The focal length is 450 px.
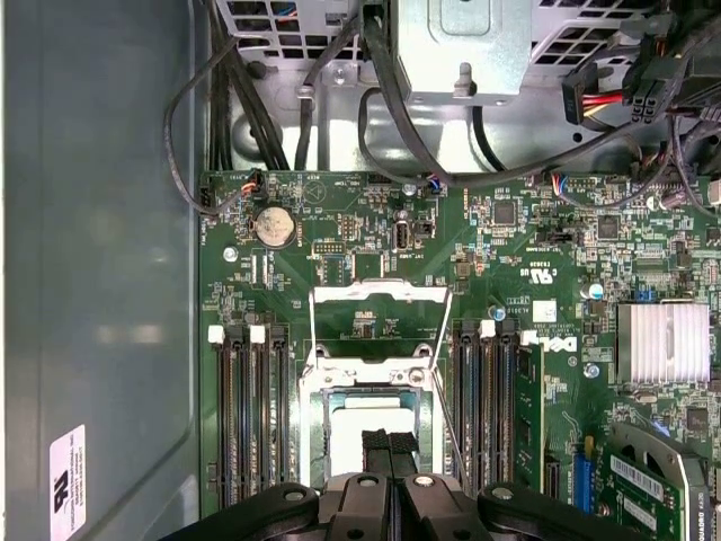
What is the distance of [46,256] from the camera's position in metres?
0.12

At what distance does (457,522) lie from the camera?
0.291ft

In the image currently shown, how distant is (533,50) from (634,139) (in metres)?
0.08

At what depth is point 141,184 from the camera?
0.567ft

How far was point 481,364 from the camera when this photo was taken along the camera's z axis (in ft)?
0.78

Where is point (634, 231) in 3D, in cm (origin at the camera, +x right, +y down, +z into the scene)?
(15.1, -2.5, 24.4)

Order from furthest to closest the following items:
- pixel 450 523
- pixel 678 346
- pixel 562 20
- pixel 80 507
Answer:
pixel 678 346, pixel 562 20, pixel 80 507, pixel 450 523

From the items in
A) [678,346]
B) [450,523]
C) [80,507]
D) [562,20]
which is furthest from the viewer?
[678,346]

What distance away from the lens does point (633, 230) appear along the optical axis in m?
0.24

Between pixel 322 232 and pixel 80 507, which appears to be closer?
pixel 80 507

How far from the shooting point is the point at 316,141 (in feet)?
0.82

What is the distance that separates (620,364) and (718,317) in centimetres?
6.4

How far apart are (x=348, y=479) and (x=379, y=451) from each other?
0.03m

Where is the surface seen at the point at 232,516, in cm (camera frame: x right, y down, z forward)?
(-2.7, 5.0, 9.3)

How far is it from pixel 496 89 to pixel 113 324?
156 mm

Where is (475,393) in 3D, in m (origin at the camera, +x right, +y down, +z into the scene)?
(0.062, 0.063, 0.237)

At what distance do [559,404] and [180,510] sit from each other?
206 millimetres

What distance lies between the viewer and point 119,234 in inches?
6.15

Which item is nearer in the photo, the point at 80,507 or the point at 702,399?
the point at 80,507

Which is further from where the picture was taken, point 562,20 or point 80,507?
point 562,20

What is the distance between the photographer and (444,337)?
23.9cm

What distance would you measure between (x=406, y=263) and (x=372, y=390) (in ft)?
0.23

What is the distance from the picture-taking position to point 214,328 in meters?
0.22
